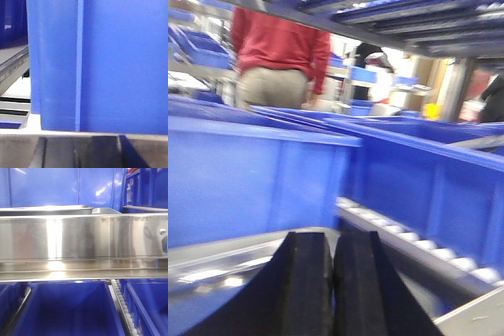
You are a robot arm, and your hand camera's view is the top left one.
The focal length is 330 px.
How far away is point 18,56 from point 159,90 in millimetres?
312

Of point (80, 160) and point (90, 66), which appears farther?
point (90, 66)

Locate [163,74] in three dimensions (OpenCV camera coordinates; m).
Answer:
(0.052, -0.006, 0.217)

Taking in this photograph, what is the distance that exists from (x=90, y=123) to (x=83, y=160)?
0.133 m

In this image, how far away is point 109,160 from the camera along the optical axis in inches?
3.83

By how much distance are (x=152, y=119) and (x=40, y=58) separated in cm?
8.6

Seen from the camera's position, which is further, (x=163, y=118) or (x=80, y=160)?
(x=163, y=118)

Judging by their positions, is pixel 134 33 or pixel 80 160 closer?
pixel 80 160

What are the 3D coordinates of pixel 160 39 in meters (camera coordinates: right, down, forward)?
(0.048, -0.029, 0.210)

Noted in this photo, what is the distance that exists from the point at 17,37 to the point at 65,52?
1.426ft

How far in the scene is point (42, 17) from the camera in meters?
0.213

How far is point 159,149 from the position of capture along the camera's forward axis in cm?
21.4

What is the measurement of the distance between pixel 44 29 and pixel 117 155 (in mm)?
133

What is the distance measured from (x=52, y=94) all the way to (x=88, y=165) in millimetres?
135

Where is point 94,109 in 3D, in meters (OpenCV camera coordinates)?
(0.007, 0.017, 0.227)

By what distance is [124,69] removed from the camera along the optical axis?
0.217 m

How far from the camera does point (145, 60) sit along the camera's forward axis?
21.4 centimetres

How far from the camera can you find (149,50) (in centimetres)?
21.2

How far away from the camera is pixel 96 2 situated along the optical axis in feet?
0.672

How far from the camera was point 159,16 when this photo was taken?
0.674ft

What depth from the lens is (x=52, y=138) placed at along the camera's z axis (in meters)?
0.108
